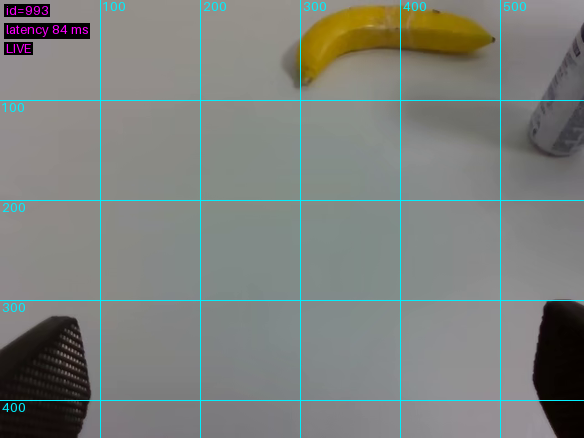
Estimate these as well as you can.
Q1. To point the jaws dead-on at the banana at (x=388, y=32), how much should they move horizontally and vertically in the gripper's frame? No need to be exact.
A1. 8cm right and 3cm up, then it's aligned.

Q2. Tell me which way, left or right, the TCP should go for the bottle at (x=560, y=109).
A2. Confirmed: right.

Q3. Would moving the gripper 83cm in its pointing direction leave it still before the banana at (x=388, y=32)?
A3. No.

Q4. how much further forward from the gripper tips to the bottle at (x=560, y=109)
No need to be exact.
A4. It's 32cm.

